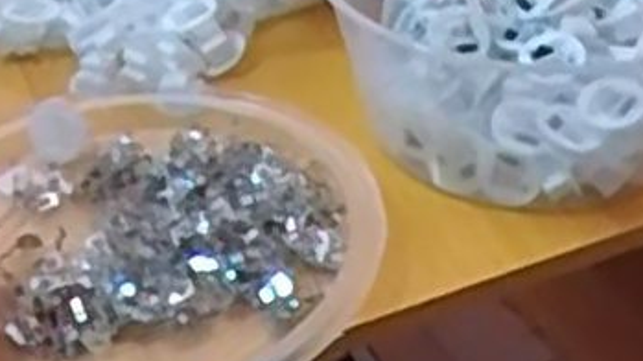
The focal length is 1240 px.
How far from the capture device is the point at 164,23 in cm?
74.9

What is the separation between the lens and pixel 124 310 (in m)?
0.561

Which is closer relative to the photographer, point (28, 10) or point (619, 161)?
point (619, 161)

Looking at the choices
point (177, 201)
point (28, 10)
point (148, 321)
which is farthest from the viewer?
point (28, 10)

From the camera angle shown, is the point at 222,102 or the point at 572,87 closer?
the point at 572,87

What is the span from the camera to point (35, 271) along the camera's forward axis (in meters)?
0.591

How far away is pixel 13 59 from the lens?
0.753 meters

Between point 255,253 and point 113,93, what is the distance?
6.59 inches

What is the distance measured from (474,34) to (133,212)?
197 mm

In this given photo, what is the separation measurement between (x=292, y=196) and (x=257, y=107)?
3.80 inches

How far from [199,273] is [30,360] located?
0.081m

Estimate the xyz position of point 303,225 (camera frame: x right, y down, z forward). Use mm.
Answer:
(-9, 21, 598)

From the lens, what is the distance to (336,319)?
1.808 ft

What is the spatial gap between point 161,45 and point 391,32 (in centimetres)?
14.4

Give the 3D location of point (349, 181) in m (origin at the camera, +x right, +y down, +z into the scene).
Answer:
(0.014, 0.000, 0.614)

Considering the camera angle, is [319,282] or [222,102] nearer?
[319,282]

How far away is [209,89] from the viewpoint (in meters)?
0.709

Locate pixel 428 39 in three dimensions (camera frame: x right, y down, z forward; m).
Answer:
(0.055, -0.073, 0.642)

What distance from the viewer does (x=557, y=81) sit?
630 millimetres

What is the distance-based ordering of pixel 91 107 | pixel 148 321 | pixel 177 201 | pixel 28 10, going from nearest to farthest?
pixel 148 321 → pixel 177 201 → pixel 91 107 → pixel 28 10

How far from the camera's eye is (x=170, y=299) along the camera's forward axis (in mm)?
564

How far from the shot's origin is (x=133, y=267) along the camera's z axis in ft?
1.904

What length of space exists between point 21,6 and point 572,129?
1.197 ft
